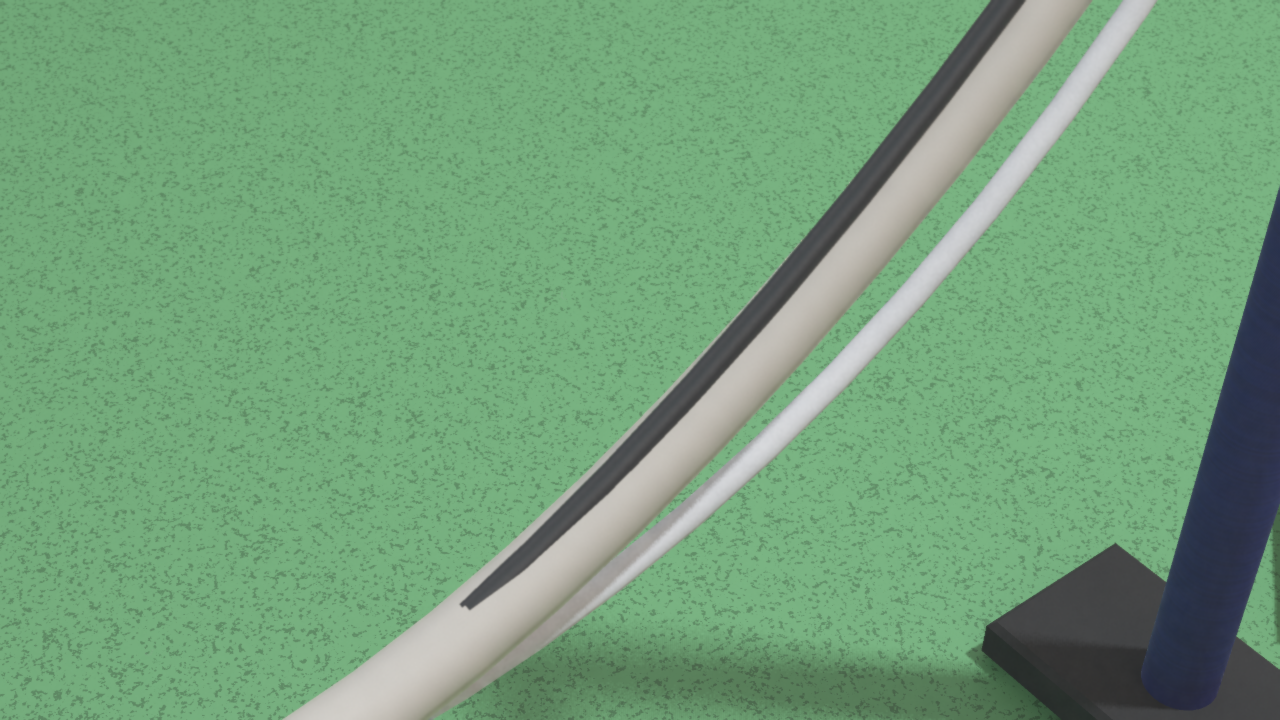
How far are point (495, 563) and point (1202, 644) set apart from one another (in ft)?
0.887

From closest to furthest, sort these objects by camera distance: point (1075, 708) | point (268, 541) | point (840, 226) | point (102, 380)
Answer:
point (840, 226) < point (1075, 708) < point (268, 541) < point (102, 380)

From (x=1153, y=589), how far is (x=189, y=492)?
0.299 metres

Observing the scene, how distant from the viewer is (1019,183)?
1.158 ft

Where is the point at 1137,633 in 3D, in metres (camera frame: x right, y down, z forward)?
(0.143, 0.079, 0.566)

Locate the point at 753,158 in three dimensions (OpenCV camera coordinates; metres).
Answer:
(0.044, -0.079, 0.767)

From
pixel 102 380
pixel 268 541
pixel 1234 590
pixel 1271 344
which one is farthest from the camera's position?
pixel 102 380

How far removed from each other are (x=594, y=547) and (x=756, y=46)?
534mm

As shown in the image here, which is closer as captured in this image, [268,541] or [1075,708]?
[1075,708]

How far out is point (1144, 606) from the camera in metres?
0.574

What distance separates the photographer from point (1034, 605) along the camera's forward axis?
1.880 ft

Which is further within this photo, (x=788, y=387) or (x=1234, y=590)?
(x=788, y=387)

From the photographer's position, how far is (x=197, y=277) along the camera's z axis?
70.5 centimetres

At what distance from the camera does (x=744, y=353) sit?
0.328 meters

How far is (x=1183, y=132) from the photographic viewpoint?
787mm

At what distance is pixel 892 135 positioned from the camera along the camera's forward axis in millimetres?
326

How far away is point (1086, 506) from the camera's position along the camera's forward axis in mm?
626

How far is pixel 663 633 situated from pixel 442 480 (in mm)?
95

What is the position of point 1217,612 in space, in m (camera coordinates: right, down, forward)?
(0.152, 0.067, 0.518)

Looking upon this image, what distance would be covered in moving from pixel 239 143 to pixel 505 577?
482 mm

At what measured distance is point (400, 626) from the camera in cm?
58.2

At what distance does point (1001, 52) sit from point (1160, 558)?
1.055 feet
